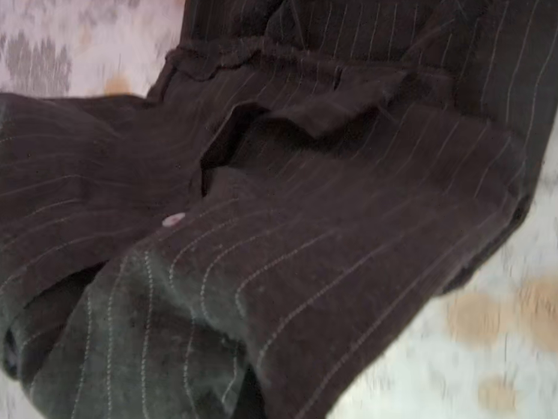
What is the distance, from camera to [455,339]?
0.792ft

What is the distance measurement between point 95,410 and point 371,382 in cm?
19.7

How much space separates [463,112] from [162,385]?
6.90 inches

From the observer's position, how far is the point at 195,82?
28.1 cm

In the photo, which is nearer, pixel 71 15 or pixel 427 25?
pixel 427 25

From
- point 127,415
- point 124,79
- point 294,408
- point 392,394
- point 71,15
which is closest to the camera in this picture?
point 294,408

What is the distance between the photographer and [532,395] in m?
0.225

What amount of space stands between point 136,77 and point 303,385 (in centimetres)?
34.0

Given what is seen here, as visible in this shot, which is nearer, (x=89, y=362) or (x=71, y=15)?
(x=89, y=362)

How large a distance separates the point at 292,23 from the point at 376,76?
0.234ft

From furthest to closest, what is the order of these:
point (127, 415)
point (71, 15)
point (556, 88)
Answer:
1. point (71, 15)
2. point (556, 88)
3. point (127, 415)

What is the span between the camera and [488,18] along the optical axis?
195 mm

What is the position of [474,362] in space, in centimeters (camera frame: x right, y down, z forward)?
(10.8, 7.7, 23.8)

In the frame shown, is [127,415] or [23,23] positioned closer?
[127,415]

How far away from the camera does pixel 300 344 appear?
3.41 inches

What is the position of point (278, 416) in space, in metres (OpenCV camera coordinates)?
(0.000, 0.033, 0.076)

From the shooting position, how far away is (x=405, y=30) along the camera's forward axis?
222 mm

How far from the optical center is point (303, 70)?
24.7 cm

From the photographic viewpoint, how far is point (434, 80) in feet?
0.675

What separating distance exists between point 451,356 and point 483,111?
0.131 meters

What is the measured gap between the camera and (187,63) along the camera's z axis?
0.292 metres

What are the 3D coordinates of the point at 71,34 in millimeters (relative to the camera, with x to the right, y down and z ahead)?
(-219, -173, 404)

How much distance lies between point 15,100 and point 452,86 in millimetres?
208
